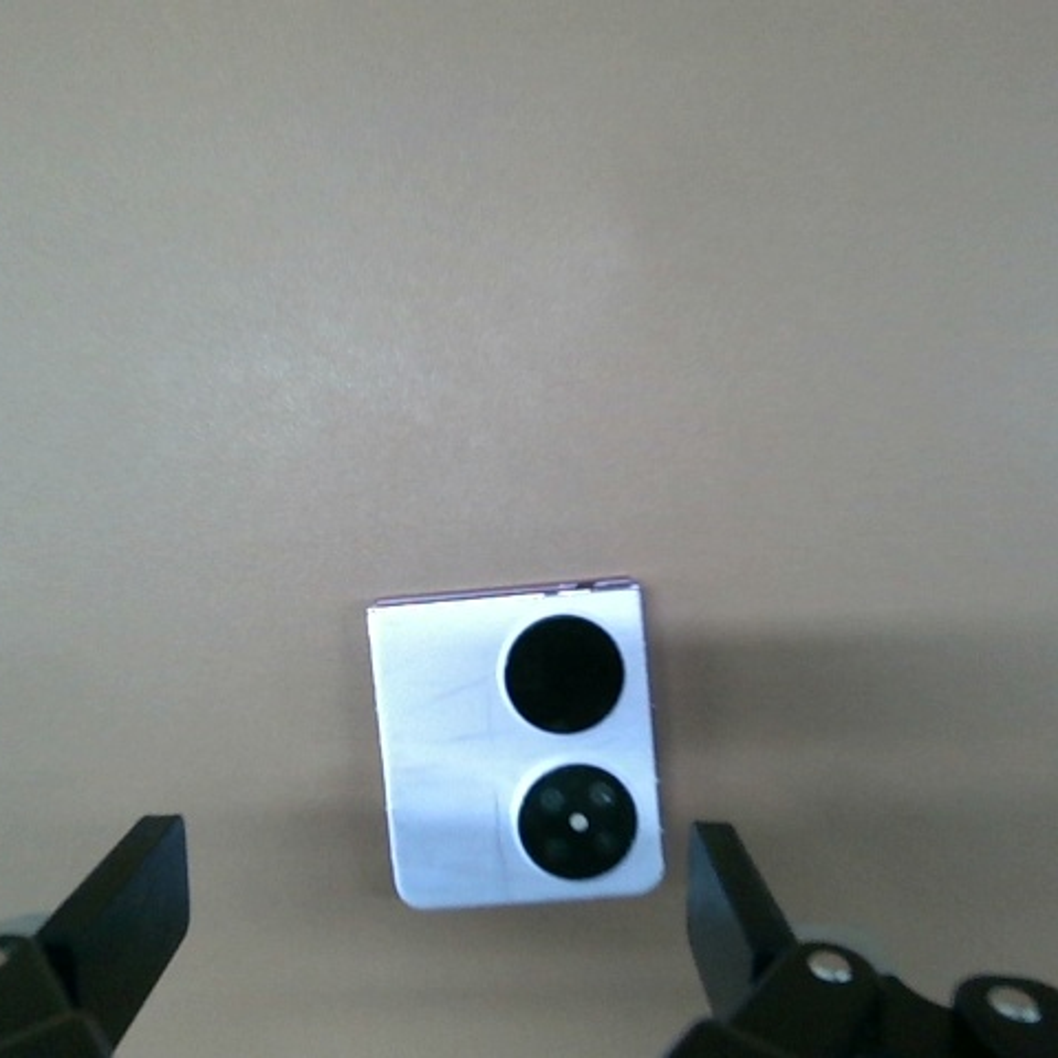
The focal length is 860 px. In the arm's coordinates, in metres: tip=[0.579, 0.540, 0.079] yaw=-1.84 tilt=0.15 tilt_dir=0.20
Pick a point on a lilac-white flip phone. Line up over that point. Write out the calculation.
Lilac-white flip phone: pixel (512, 743)
Spot straight below the gripper: (474, 763)
Offset right in the picture: about 0.010 m
Offset up in the picture: about 0.006 m
Picture right, in the arm's axes = (cos(yaw), sin(yaw)) = (cos(-1.84), sin(-1.84)) = (-0.266, -0.964)
Picture up, in the arm's axes = (-sin(yaw), cos(yaw)) = (0.964, -0.266)
Move = offset right * picture right + offset up * picture up = 0.010 * (-0.266, -0.964) + 0.006 * (0.964, -0.266) = (0.003, -0.011) m
Target = tip + move = (0.579, 0.540) + (0.003, -0.011) = (0.582, 0.529) m
Distance to move = sqrt(0.003^2 + (-0.011)^2) = 0.011 m
Lined up before the move (within 0.02 m)? 0.011 < 0.02, so yes
